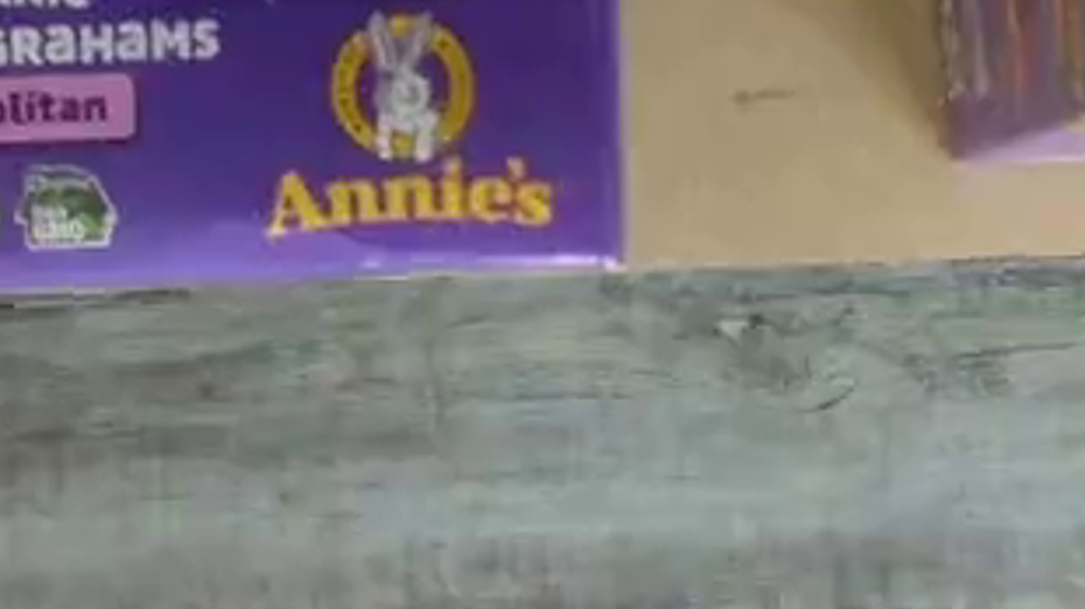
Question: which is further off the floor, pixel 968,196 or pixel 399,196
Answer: pixel 399,196

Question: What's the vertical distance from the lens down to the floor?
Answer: about 501 mm

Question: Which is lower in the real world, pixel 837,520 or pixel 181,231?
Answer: pixel 837,520

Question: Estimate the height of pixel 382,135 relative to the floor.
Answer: about 273 mm

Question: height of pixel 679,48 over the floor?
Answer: about 73 mm

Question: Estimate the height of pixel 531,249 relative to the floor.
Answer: about 271 mm

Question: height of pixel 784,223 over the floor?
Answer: about 69 mm

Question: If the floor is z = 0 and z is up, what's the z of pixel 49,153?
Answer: about 274 mm

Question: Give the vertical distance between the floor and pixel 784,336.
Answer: about 0 mm

